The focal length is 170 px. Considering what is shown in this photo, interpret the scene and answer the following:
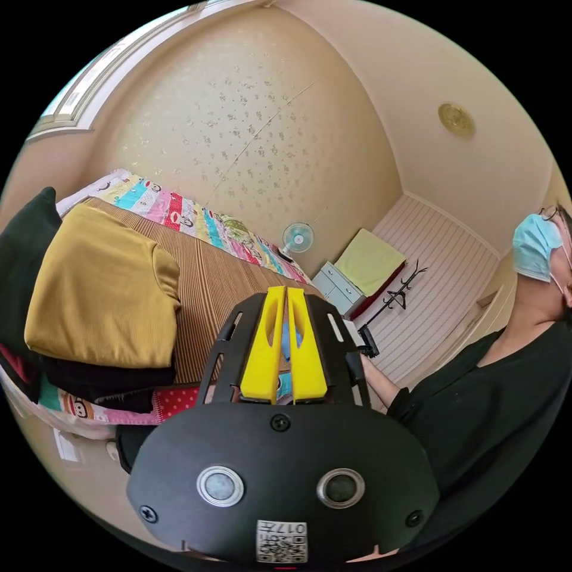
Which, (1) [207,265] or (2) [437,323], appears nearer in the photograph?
(1) [207,265]

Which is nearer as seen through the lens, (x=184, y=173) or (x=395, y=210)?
(x=184, y=173)

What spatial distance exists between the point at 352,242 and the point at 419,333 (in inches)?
90.22

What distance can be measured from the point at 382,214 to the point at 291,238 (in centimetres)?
259.3

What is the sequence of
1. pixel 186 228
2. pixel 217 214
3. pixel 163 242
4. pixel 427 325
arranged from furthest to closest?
pixel 427 325
pixel 217 214
pixel 186 228
pixel 163 242

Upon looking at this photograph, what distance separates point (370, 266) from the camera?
3035mm

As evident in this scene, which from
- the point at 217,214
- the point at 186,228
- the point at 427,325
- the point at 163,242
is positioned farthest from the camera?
the point at 427,325

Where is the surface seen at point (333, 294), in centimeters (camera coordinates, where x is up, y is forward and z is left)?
(-3.9, 322.3, -89.3)

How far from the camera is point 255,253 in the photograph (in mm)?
1747

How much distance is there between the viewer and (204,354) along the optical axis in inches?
20.09

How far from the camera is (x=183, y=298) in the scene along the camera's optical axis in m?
0.626

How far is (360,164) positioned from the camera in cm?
216.7

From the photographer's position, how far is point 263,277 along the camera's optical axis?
1.372 meters

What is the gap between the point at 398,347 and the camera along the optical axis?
2741 mm

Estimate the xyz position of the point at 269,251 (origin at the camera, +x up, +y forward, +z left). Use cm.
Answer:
(53.9, 217.0, 24.9)

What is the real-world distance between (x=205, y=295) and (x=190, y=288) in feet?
0.257

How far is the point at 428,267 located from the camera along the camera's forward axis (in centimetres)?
260.0

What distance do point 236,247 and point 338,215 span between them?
6.954ft

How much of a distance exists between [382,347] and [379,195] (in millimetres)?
3109

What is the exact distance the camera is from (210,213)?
172.9 cm

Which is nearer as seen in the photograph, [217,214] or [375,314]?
[217,214]

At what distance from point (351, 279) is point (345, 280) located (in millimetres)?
185

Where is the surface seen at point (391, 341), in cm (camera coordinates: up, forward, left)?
(-96.2, 285.0, -202.9)
